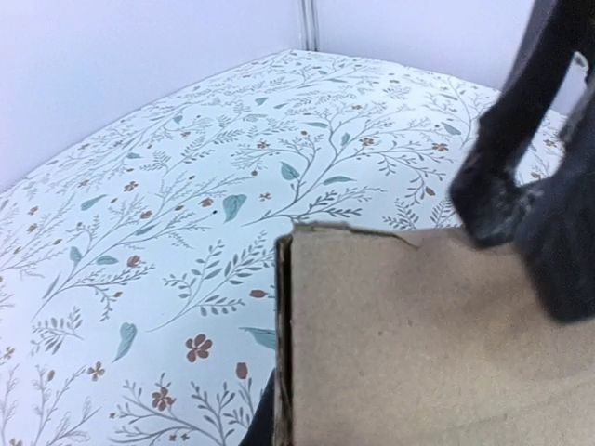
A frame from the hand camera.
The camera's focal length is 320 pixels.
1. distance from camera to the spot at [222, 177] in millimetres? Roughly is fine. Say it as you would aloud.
two hundred eighty-three millimetres
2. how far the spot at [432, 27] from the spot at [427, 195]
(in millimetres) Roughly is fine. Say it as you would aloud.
four hundred thirty-six millimetres
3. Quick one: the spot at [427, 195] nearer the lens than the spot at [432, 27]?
yes
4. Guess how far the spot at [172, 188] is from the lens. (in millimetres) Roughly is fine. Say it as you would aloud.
two hundred seventy-eight millimetres
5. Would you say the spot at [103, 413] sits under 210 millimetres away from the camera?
yes
